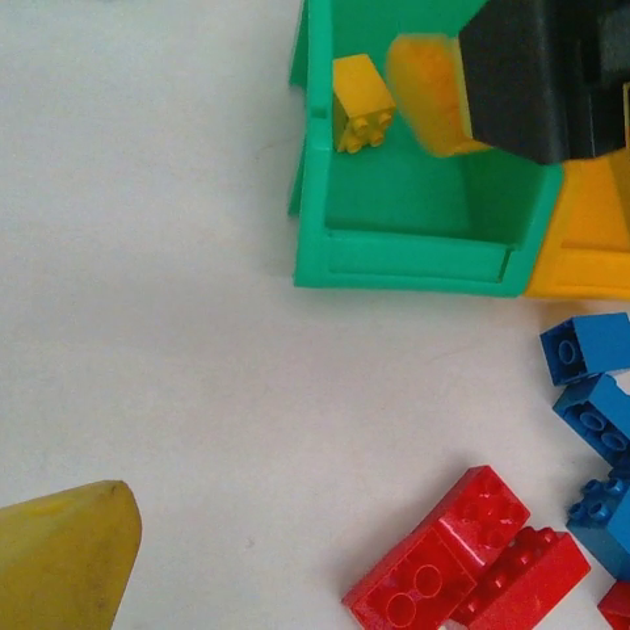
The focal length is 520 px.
Cropping in from just one edge, from which edge, bottom or top, would the blue lego at (586, 347) survive longer than the large red lego at (541, 567)? Answer: bottom
Which way, right or left, should the large red lego at (541, 567) be pushed, as seen from the camera, to bring it to the middle of the picture? Answer: left
In the picture, is moving to the blue lego at (586, 347) from the centre a move away from or towards the left edge? Answer: away from
